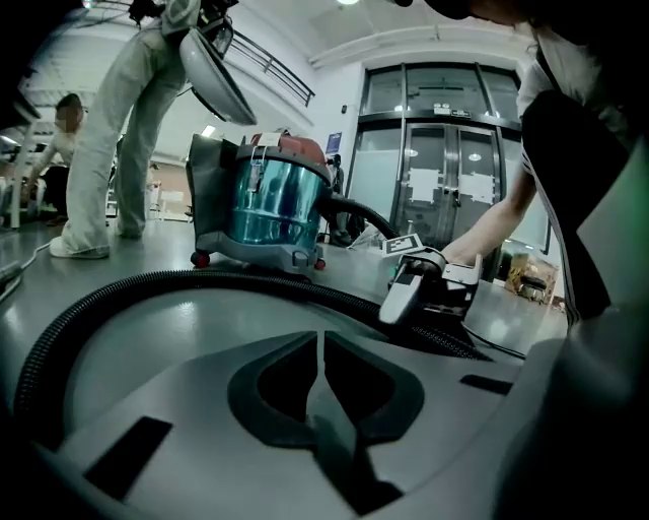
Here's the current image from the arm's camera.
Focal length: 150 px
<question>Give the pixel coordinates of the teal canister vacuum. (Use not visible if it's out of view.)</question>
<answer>column 269, row 203</answer>
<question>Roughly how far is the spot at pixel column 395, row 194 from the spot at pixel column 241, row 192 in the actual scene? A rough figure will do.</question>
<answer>2.6 m</answer>
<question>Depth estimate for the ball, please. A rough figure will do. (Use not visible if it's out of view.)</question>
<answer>not visible</answer>
